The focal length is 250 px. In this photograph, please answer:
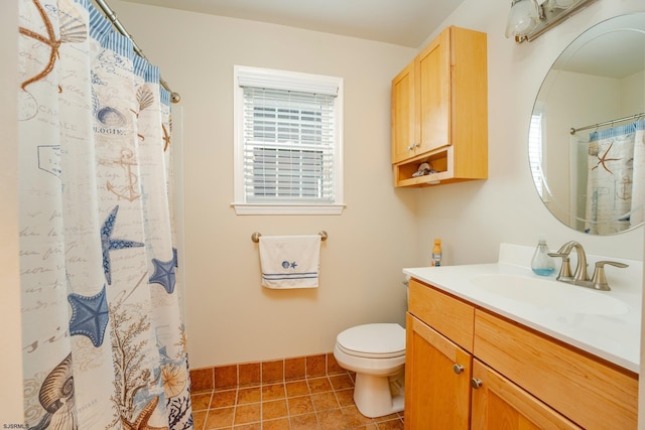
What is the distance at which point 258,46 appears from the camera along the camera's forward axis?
1665 mm

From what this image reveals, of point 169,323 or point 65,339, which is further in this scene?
point 169,323

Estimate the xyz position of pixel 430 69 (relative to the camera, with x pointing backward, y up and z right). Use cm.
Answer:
(-140, 80, 60)

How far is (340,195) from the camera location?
179 cm

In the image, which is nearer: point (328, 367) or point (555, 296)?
point (555, 296)

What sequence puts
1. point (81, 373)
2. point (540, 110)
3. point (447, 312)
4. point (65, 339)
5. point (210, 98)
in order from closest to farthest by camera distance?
point (65, 339) → point (81, 373) → point (447, 312) → point (540, 110) → point (210, 98)

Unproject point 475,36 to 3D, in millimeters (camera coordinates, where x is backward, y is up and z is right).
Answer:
(-1312, 926, 793)

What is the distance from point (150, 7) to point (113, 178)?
1354 millimetres

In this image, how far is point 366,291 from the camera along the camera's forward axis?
186cm

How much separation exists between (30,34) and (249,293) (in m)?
1.48

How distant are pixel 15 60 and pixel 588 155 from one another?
5.43 ft

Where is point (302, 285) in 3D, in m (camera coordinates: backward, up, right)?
(-1.70, -0.47, -0.13)

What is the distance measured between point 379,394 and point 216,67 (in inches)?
87.5

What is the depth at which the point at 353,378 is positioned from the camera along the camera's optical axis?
1780mm

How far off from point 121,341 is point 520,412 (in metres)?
1.22

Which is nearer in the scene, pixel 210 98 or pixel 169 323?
pixel 169 323

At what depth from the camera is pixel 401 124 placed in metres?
1.69

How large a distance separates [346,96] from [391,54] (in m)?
0.49

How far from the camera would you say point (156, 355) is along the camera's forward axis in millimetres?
945

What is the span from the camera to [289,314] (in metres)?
1.76

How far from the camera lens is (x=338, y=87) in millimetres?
1781

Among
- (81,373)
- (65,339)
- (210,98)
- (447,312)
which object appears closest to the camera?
(65,339)

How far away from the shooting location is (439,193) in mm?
1709
